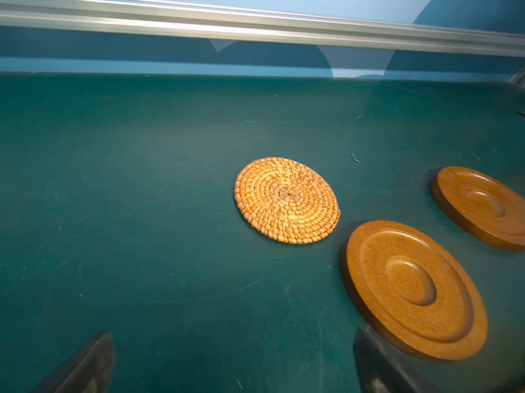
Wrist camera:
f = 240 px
Input: fingertips—the bare wood coaster at (413, 291) distance?
Output: Distance from the fingertips to the bare wood coaster at (413, 291): 165 millimeters.
Input: The rattan coaster at (285, 197) left of the gripper?
Output: no
Input: how far do I still have to push forward to be even with the rattan coaster at (285, 197)
Output: Looking down the gripper's axis, the fingertips are behind the rattan coaster at (285, 197) by 138 millimeters.
